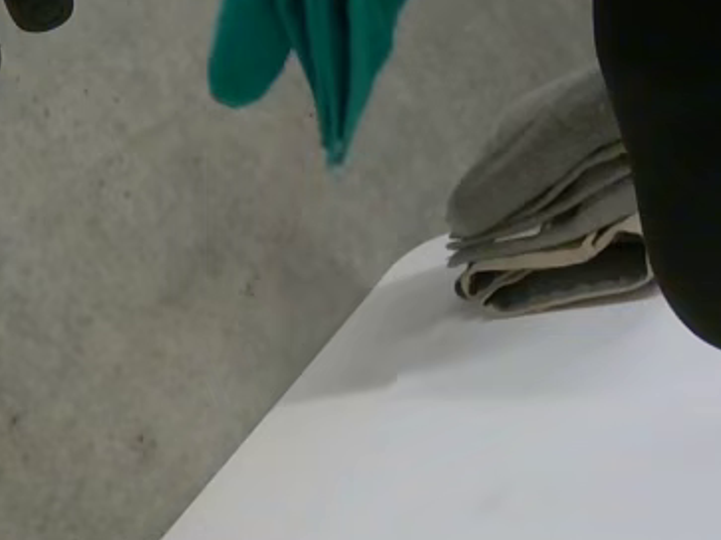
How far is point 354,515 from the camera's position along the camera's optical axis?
0.533 m

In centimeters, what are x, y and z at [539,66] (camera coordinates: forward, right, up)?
(136.9, 30.2, 34.9)

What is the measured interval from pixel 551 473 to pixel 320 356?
42.2 cm

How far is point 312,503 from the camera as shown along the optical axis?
57.9 cm

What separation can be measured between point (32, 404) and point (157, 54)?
0.393 metres

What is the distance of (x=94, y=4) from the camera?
0.770 meters

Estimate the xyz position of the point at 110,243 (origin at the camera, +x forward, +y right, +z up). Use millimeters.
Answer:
(720, -238, 25)

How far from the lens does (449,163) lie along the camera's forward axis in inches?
44.30

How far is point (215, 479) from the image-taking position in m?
0.726

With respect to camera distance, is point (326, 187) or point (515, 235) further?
point (326, 187)

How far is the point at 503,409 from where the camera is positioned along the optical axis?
21.28 inches

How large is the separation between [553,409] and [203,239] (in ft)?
1.386

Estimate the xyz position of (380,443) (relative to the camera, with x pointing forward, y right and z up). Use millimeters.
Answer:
(596, 14, -131)

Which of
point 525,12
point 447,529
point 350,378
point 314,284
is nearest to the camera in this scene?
point 447,529

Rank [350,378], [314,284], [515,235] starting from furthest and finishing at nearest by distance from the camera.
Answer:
[314,284] → [350,378] → [515,235]

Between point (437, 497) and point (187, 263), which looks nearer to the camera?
point (437, 497)

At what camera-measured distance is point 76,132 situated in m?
0.722

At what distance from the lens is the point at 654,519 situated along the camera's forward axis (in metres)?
0.385

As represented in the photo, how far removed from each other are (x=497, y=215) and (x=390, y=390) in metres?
0.172

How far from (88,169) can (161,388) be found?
22.0 cm

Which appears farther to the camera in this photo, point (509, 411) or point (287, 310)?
point (287, 310)

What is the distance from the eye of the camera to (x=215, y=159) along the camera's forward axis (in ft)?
2.733

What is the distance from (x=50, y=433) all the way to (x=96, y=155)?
267mm
